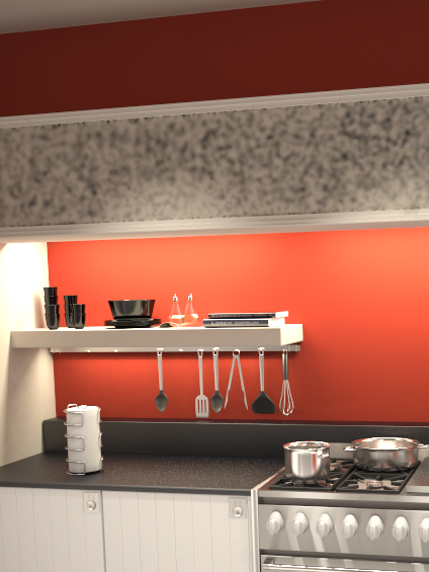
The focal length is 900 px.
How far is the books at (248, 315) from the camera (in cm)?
423.7
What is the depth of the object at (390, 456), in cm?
401.6
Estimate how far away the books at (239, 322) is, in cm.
422.5
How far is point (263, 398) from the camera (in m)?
4.411
